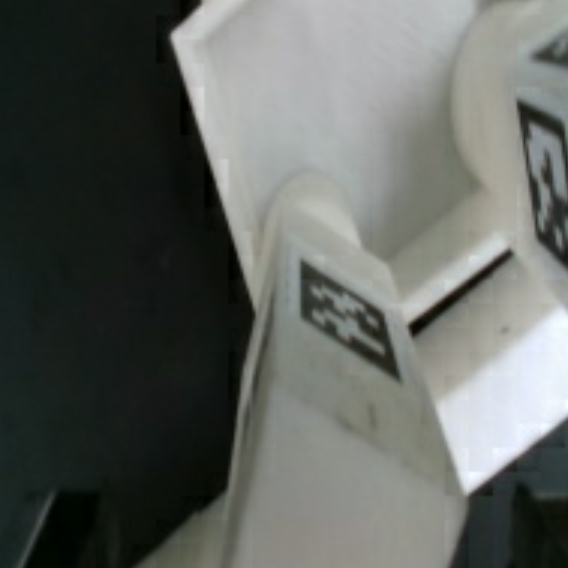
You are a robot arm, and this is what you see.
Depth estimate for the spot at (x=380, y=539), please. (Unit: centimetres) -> The spot at (x=380, y=539) sits about 7.2 centimetres away.
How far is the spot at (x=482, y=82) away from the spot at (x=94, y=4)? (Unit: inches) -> That's roughly 4.5 inches.
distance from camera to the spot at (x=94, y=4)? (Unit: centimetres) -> The spot at (x=94, y=4) sits about 14.8 centimetres away.
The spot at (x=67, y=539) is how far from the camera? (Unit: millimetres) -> I'd estimate 73 millimetres.
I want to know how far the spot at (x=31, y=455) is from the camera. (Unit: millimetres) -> Its depth is about 176 millimetres.
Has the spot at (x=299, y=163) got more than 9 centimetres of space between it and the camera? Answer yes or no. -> yes
